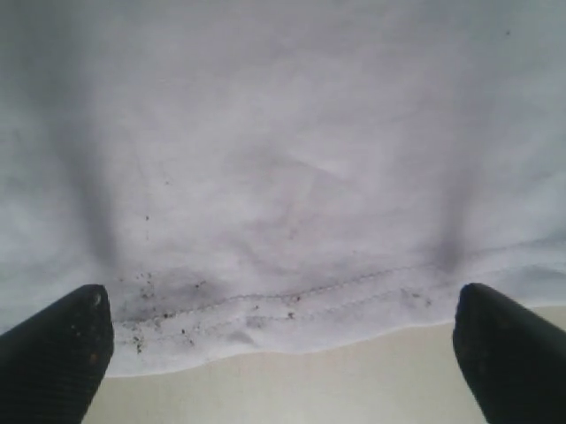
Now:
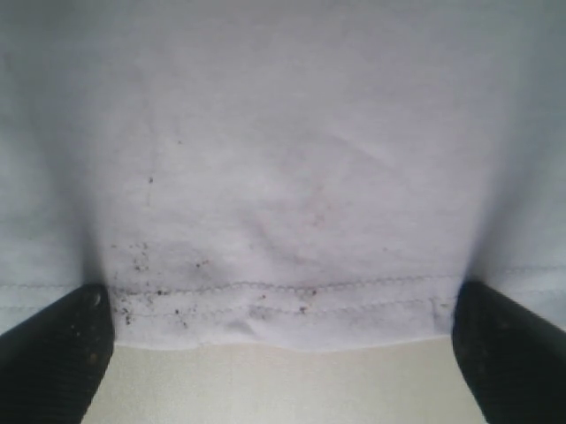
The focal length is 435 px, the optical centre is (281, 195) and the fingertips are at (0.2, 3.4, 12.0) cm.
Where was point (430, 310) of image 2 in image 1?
[403, 300]
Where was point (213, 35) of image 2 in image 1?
[183, 91]
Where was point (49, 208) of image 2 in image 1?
[63, 253]
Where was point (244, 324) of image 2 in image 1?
[243, 334]
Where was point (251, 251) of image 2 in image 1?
[241, 267]
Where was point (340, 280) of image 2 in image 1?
[321, 284]
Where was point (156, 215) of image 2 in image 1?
[156, 247]
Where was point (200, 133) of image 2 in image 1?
[183, 173]
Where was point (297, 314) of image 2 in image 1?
[287, 320]
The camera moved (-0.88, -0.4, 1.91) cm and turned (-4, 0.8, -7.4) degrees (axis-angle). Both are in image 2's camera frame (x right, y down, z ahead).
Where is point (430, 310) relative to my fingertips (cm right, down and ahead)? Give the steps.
Same point in image 1: (403, 300)
Lens distortion: small
Without the rotation = (403, 300) rotated by (4, -0.8, 7.4) degrees = (382, 282)
Parallax in x = 382 - 430 = -48 px
Pixels from centre = 382 - 281 = 101 px
Depth = (focal length * move right - pixels from centre * move ahead) / parallax = (435 * (-0.88) - 101 * 1.91) / (-48) = (-382.8 - 192.91) / (-48) = -575.71 / (-48) = 12.0 cm
Right of the camera = (x - centre x) * depth / focal length = (430 - 281) * 12.0 / 435 = 4.1 cm
Down from the camera = (y - centre y) * depth / focal length = (310 - 195) * 12.0 / 435 = 3.2 cm
Offset = (right, down, depth) - fingertips = (4.1, 3.2, 12.0) - (0.2, 3.4, 12.0) = (3.9, -0.2, 0.0) cm
Between the fingers? maybe
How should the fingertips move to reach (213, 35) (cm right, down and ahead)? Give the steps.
Same point in image 1: (183, 91)
Lens distortion: small
Without the rotation = (183, 91) rotated by (4, -0.8, 7.4) degrees = (191, 45)
Parallax in x = 191 - 213 = -22 px
Pixels from centre = 191 - 281 = -90 px
Depth = (focal length * move right - pixels from centre * move ahead) / parallax = (435 * (-0.88) - (-90) * 1.91) / (-22) = (-382.8 - (-171.9)) / (-22) = -210.9 / (-22) = 9.6 cm
Right of the camera = (x - centre x) * depth / focal length = (213 - 281) * 9.6 / 435 = -1.5 cm
Down from the camera = (y - centre y) * depth / focal length = (35 - 195) * 9.6 / 435 = -3.5 cm
Offset = (right, down, depth) - fingertips = (-1.5, -3.5, 9.6) - (0.2, 3.4, 12.0) = (-1.7, -6.9, -2.4) cm
Between the fingers? no
